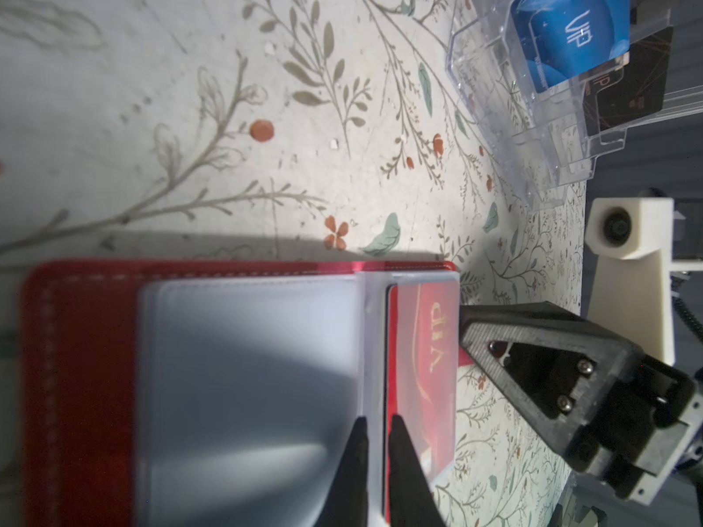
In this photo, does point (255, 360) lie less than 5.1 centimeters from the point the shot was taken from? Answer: No
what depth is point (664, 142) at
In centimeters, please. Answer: 57.7 centimeters
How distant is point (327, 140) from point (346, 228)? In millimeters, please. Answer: 30 millimeters
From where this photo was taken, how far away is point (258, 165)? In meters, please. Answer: 0.088 meters
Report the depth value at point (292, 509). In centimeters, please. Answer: 8.4 centimeters
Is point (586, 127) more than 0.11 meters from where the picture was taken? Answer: Yes
